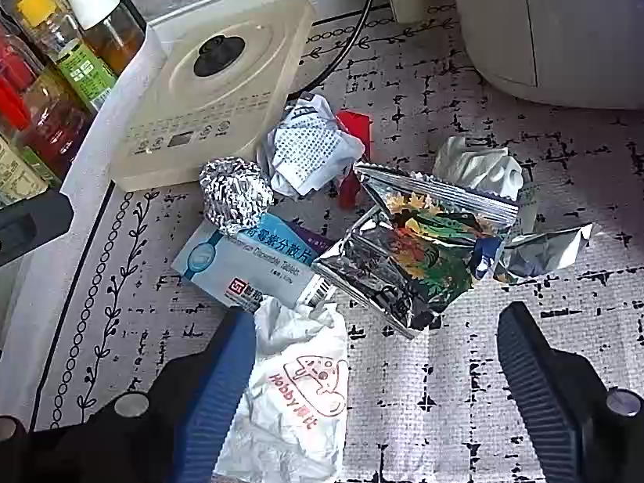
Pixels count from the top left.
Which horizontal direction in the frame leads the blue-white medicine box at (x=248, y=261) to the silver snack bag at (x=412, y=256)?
Right

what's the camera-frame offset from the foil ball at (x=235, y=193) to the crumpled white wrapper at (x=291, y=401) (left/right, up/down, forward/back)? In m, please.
Right by 0.041 m, down by 0.102 m, back by 0.057 m

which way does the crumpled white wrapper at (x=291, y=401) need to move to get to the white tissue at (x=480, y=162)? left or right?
Right

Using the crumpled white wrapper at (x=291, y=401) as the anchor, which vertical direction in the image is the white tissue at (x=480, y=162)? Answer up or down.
Up

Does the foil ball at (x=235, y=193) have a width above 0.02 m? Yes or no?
Yes

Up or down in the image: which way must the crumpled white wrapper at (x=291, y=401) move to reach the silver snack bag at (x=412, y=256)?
Up

